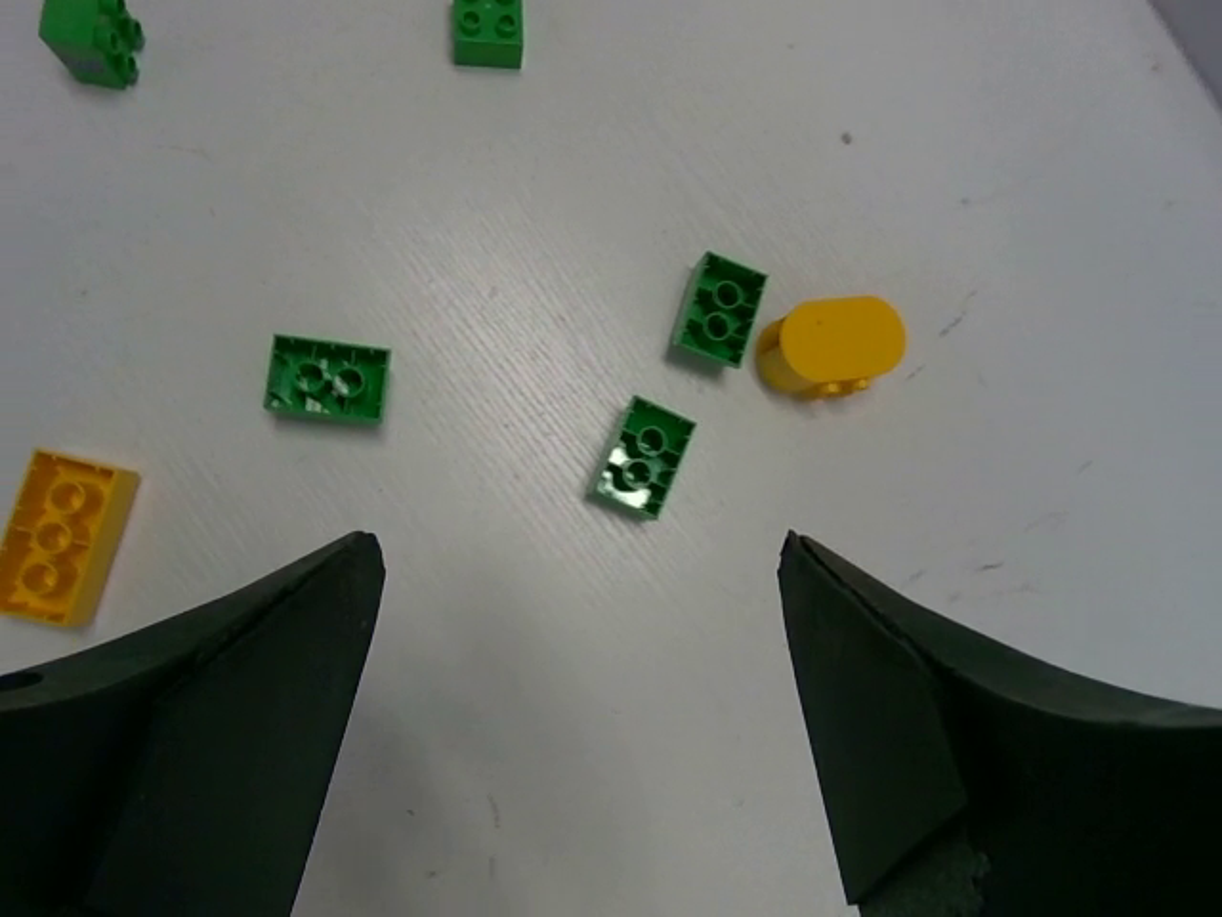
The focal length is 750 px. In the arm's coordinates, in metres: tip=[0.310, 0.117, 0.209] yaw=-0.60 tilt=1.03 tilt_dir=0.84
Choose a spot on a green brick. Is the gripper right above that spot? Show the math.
Green brick: at (319, 381)
Where the gripper would land: (511, 559)
Gap right in the image ≈ -0.084 m
Gap up in the image ≈ 0.076 m
Image right, in the arm's axes = (cos(yaw), sin(yaw)) = (cos(-0.60), sin(-0.60)) = (0.825, -0.565)
Image up, in the arm's axes = (-sin(yaw), cos(yaw)) = (0.565, 0.825)
Move = gap right × image right + gap up × image up = -0.084 × (0.825, -0.565) + 0.076 × (0.565, 0.825) = (-0.026, 0.110) m
New position = tip + move = (0.310, 0.117) + (-0.026, 0.110) = (0.284, 0.227) m
Distance to move = √((-0.026)² + 0.110²) = 0.113 m
Lined up (within 0.02 m)? 0.113 ≥ 0.02, so no
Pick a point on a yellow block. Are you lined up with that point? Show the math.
Yellow block: at (73, 501)
Where the gripper would land: (511, 559)
Gap right in the image ≈ -0.175 m
Gap up in the image ≈ 0.021 m
Image right, in the arm's axes = (cos(yaw), sin(yaw)) = (cos(-0.60), sin(-0.60)) = (0.825, -0.565)
Image up, in the arm's axes = (-sin(yaw), cos(yaw)) = (0.565, 0.825)
Move = gap right × image right + gap up × image up = -0.175 × (0.825, -0.565) + 0.021 × (0.565, 0.825) = (-0.133, 0.116) m
New position = tip + move = (0.310, 0.117) + (-0.133, 0.116) = (0.177, 0.233) m
Distance to move = √((-0.133)² + 0.116²) = 0.176 m
Lined up (within 0.02 m)? 0.176 ≥ 0.02, so no
